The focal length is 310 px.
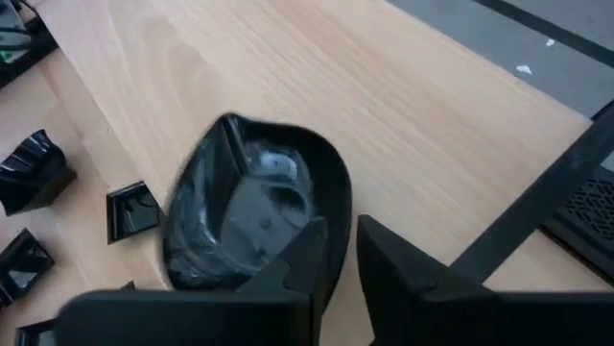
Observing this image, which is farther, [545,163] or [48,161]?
[48,161]

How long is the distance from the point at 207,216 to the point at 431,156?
11.5cm

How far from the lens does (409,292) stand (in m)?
0.063

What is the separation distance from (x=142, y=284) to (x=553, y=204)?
36.8 centimetres

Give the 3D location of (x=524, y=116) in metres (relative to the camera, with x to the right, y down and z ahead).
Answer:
(0.111, -0.030, 0.160)

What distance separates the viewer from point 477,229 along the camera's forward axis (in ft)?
0.475

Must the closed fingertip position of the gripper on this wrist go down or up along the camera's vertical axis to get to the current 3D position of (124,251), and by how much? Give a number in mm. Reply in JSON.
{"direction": "down", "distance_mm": 70}

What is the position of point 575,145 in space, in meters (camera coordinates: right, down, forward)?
(0.128, -0.014, 0.149)

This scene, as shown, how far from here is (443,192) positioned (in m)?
0.155

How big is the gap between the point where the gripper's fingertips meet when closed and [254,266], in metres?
0.041

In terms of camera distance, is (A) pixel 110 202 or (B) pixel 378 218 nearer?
(B) pixel 378 218

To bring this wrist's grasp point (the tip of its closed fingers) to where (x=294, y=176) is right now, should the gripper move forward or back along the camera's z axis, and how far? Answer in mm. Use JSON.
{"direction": "forward", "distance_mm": 28}

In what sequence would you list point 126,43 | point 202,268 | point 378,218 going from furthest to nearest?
1. point 126,43
2. point 378,218
3. point 202,268

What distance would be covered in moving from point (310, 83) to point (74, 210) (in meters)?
0.377

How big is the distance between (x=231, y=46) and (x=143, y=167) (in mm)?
110

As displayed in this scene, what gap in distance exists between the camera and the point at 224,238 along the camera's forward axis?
134 mm

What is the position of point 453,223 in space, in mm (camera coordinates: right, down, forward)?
(69, 23, 148)

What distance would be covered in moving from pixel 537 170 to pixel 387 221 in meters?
0.075

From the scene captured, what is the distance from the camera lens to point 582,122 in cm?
15.2

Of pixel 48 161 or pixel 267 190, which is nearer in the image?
pixel 267 190

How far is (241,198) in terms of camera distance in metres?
0.139

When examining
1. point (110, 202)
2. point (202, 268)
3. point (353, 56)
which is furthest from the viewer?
point (110, 202)

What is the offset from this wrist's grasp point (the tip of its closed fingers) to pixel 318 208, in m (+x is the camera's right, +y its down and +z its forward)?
(-0.006, -0.005, 0.021)

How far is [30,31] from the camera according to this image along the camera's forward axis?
1.811 feet

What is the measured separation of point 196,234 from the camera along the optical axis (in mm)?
134

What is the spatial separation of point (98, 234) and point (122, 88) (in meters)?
0.228

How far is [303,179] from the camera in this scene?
0.446ft
